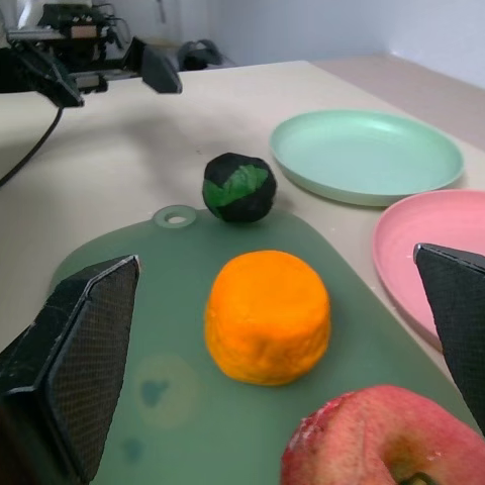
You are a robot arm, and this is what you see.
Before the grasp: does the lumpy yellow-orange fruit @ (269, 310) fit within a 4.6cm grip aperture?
No

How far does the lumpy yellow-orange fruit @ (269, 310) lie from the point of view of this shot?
Roughly 20.3cm

